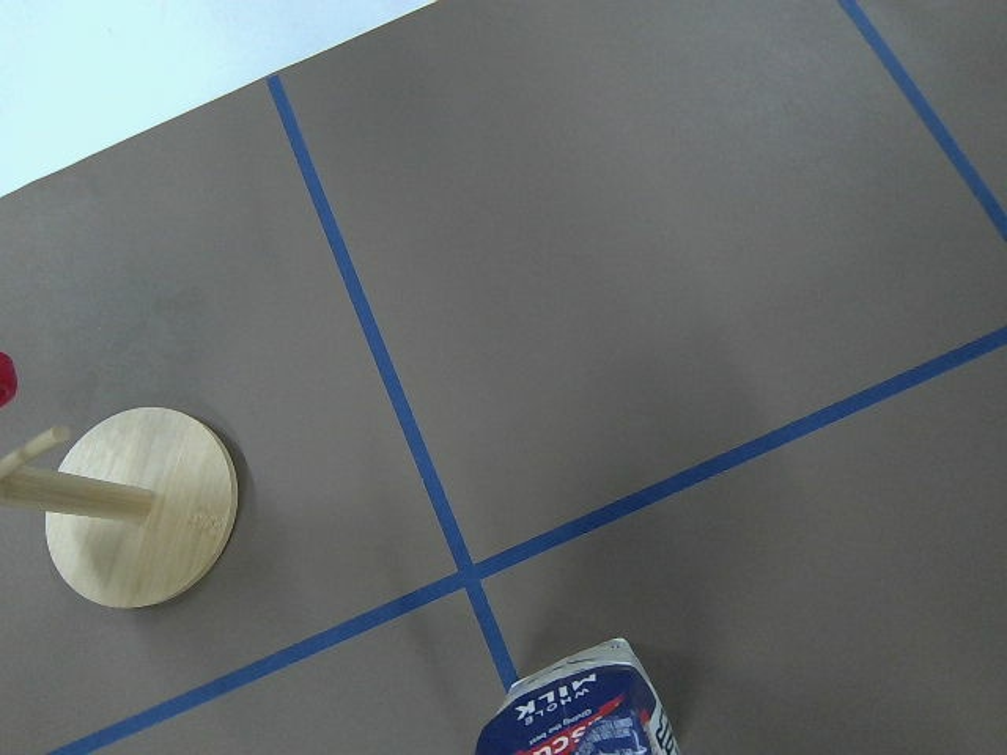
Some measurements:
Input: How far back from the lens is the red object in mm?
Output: Roughly 261 millimeters
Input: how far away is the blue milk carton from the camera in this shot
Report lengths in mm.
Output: Roughly 283 millimeters
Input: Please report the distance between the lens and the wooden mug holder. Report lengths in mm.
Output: Roughly 460 millimeters
